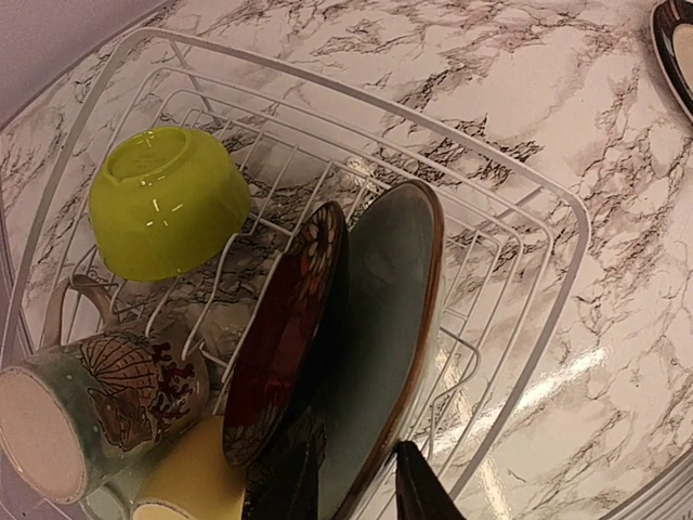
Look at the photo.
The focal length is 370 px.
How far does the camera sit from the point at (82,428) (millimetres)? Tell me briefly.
The point at (82,428) is at a depth of 120 mm.

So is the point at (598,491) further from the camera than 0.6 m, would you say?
No.

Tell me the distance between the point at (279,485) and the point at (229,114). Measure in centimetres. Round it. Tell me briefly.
The point at (229,114) lies at a distance from the point at (279,485) of about 30 cm.

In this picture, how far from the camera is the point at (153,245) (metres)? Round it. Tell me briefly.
The depth of the point at (153,245) is 0.18 m.

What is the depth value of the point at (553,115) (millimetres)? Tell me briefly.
The point at (553,115) is at a depth of 281 mm.

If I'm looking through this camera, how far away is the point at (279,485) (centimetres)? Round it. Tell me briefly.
The distance between the lens and the point at (279,485) is 7 cm.

